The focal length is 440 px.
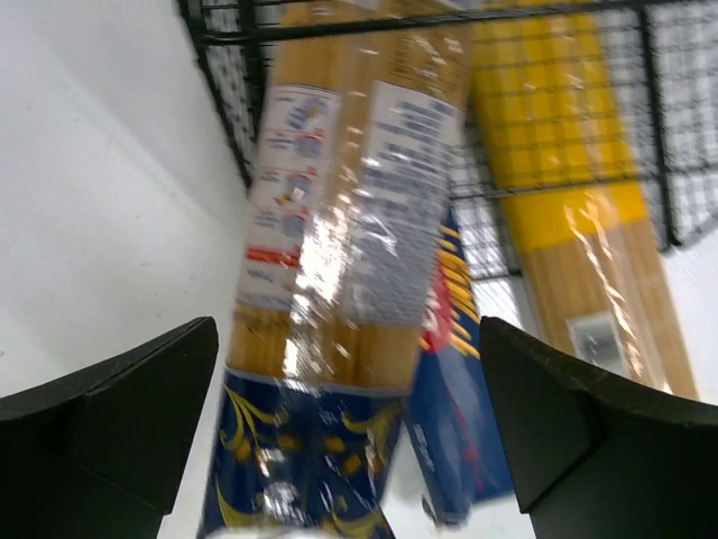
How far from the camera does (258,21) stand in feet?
0.86

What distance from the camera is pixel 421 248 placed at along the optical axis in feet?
0.55

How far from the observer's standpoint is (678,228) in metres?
0.29

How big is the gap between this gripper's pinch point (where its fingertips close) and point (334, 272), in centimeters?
1.9

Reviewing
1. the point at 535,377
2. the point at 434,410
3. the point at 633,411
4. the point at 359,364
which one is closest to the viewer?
the point at 633,411

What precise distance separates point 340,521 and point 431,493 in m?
0.09

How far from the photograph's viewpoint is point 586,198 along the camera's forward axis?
24.9 cm

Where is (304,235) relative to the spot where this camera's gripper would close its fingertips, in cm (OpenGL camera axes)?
(-1.4, 3.0, -0.5)

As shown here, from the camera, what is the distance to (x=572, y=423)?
0.08 meters

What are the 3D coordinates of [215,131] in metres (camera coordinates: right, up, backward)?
(-0.089, 0.087, -0.266)

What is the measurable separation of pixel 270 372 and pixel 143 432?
0.185ft

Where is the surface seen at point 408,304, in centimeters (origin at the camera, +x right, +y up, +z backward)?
(1.8, -1.1, -16.7)

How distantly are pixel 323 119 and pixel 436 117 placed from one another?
1.73 inches

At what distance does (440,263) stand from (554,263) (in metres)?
0.08

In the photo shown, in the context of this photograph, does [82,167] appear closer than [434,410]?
No

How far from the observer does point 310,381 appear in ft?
0.51

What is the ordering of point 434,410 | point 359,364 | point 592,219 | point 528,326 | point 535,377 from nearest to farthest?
point 535,377 → point 359,364 → point 434,410 → point 592,219 → point 528,326

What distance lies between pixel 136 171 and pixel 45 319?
0.341ft

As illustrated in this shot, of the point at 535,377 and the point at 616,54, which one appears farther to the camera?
the point at 616,54

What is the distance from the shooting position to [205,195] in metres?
0.27

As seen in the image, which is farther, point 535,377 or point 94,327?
point 94,327

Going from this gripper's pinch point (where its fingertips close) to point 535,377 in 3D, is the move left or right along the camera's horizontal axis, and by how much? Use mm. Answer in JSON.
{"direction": "right", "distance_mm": 46}

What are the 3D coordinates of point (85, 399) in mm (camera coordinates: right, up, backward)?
(-51, -23, -80)

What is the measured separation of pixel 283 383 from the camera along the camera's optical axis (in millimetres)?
153

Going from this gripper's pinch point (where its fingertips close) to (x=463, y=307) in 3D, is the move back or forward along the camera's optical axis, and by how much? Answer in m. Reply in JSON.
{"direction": "forward", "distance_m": 0.078}

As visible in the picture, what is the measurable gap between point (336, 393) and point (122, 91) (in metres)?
0.23

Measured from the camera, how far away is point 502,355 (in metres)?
0.13
